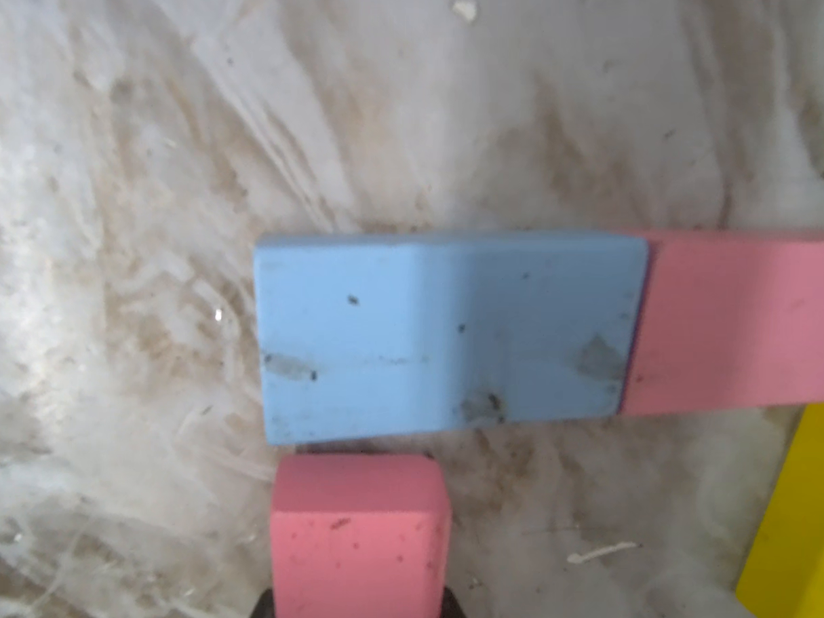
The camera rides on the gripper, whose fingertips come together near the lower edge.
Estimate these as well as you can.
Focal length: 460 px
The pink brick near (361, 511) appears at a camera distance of 7.4 cm.
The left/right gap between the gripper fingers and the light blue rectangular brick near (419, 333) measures 0.9 cm to the right.
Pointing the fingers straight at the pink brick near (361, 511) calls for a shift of 0.0 cm to the left and 3.4 cm up.
